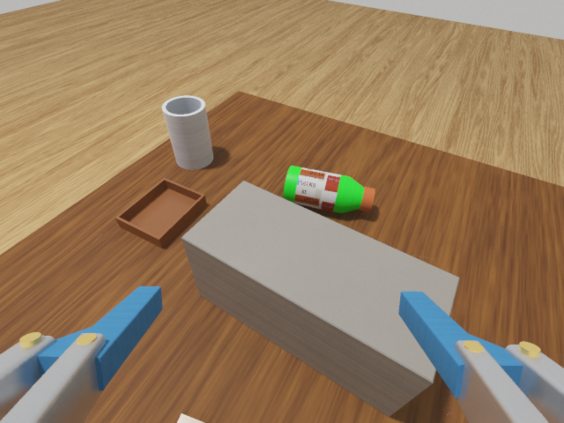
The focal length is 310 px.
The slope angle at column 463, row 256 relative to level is 0 degrees.
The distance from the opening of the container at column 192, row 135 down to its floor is 8.2 cm.
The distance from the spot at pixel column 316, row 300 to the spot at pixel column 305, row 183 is 18.9 cm.
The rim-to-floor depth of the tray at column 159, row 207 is 1.4 cm.
